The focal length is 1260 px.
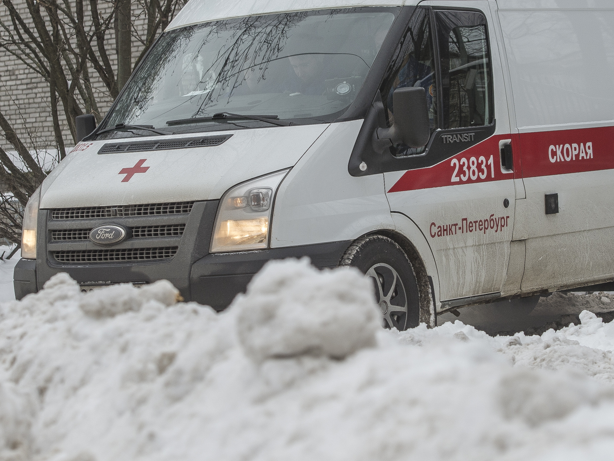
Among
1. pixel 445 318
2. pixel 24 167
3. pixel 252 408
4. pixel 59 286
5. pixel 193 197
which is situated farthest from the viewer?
pixel 24 167

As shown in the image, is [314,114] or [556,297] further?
[556,297]

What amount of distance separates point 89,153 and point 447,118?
2008 mm

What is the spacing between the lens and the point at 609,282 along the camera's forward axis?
8437mm

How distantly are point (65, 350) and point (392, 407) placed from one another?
140 centimetres

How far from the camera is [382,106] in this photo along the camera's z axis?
6592mm

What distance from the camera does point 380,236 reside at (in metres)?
6.66

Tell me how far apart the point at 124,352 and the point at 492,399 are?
4.43 ft

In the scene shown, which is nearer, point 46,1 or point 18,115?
point 46,1

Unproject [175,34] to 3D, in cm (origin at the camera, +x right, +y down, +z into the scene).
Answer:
(-81, -120, 777)

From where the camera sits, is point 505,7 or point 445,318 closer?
point 505,7

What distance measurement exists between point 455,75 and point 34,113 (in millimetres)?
7762

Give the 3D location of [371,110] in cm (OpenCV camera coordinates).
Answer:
(34, -62, 655)

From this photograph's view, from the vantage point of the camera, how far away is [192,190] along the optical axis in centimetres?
630

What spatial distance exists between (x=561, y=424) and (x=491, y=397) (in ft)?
0.55

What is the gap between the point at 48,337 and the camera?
12.9ft

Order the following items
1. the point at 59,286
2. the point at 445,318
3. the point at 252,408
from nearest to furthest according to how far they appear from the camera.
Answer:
the point at 252,408 < the point at 59,286 < the point at 445,318

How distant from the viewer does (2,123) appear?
1110 cm

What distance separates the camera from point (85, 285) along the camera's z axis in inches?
260

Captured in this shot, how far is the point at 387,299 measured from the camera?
262 inches

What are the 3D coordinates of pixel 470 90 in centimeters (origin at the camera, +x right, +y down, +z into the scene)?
(92, -79, 709)

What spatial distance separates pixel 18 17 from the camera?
1088 cm

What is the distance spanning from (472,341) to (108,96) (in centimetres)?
777
